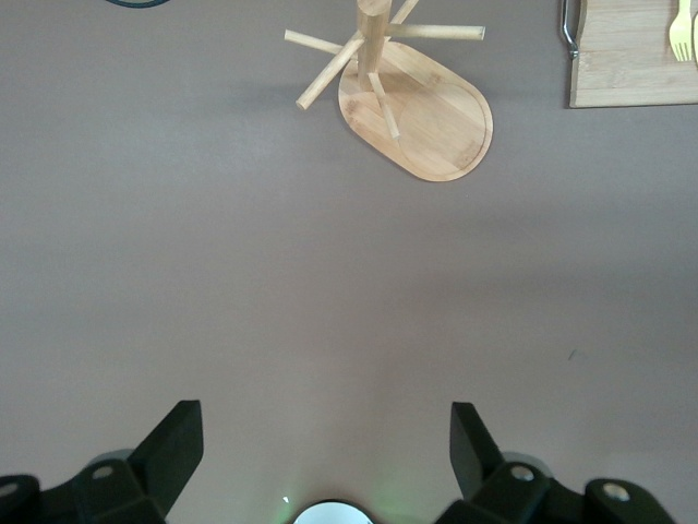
Ranking the spot at x=152, y=438 and the spot at x=146, y=167 by distance from the camera, which comes out farther? -> spot at x=146, y=167
Ranking the rack at x=420, y=110 and the spot at x=199, y=484 by distance from the camera, which comes out farther? -> spot at x=199, y=484
Is the gap between the camera and the spot at x=610, y=69 smaller than 700 mm? -> yep
Report the depth value at the spot at x=608, y=52. (in millimetres) -> 538
camera to the spot at x=536, y=284 distance pls
(in millimetres) -> 622
Camera distance of the spot at x=188, y=239? (in millimetres) -> 618
Judging from the image, how far is the spot at x=188, y=239 from the rack at x=420, y=110? (in millimetres) -> 376
